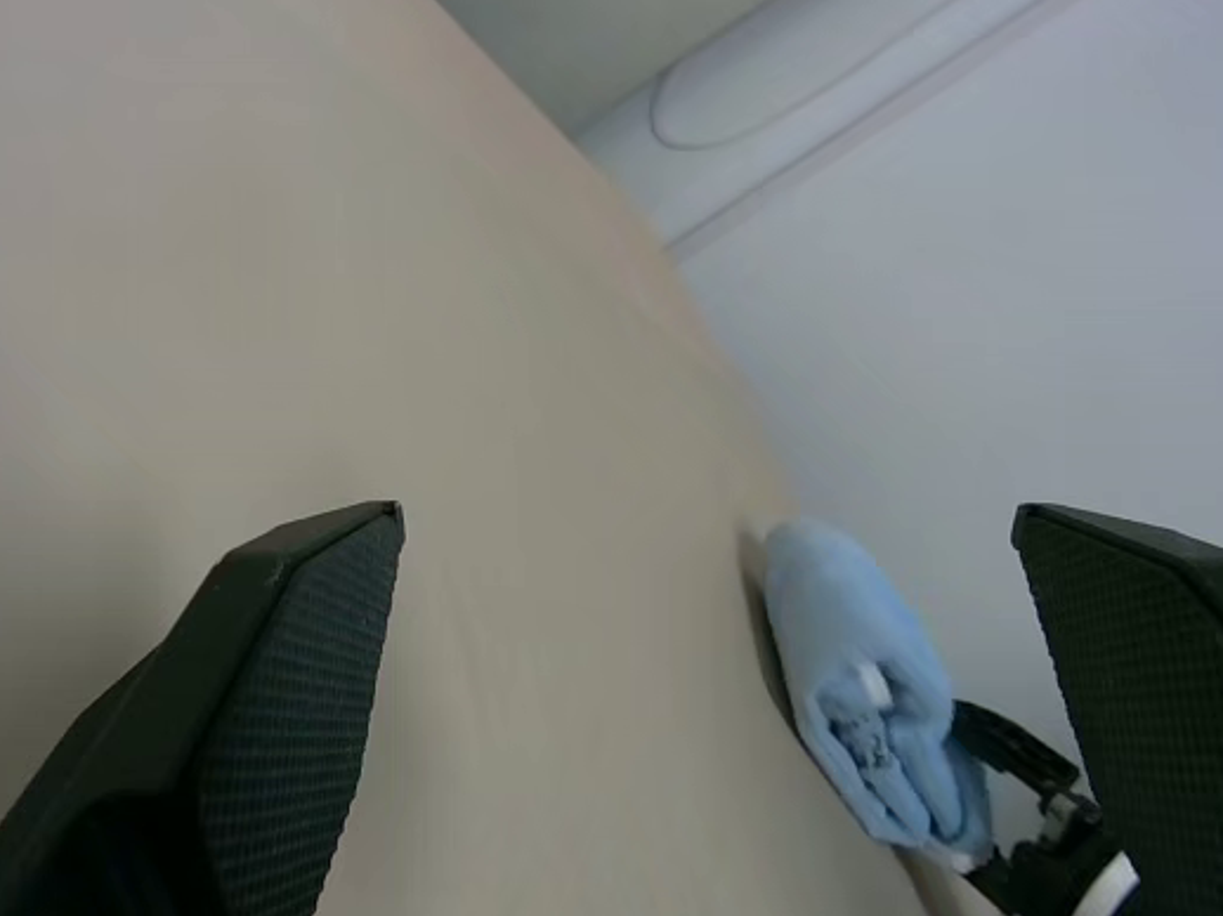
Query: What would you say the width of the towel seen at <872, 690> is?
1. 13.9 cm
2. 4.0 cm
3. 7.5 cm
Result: 3
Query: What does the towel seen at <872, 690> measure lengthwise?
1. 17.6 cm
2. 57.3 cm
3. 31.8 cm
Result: 1
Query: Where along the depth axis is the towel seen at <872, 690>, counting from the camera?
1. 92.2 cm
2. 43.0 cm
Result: 2
